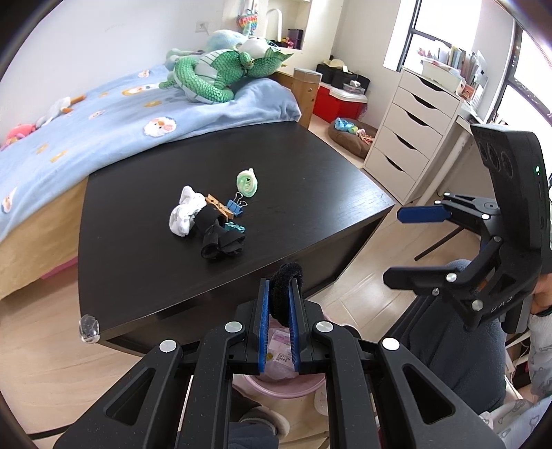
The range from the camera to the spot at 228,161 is 15.9 inches.
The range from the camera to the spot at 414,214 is 7.4 inches.
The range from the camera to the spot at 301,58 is 49.5 inches.
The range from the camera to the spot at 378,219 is 16.8 inches.
